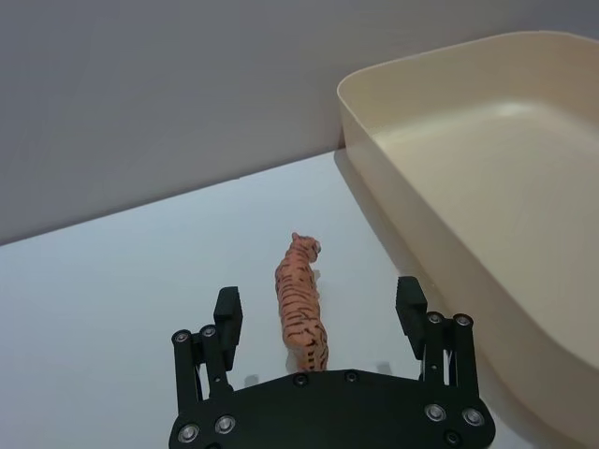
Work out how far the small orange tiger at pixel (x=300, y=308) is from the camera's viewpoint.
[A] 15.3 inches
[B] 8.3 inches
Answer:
[B] 8.3 inches
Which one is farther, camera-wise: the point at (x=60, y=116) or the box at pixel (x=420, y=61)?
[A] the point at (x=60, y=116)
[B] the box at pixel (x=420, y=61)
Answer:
[B] the box at pixel (x=420, y=61)
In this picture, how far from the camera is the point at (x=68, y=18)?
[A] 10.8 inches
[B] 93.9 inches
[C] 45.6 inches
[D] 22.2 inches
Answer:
[A] 10.8 inches
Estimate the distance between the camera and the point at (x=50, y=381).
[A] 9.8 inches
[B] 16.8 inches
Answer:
[A] 9.8 inches
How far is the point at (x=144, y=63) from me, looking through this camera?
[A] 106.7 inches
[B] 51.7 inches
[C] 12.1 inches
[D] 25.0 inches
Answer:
[C] 12.1 inches
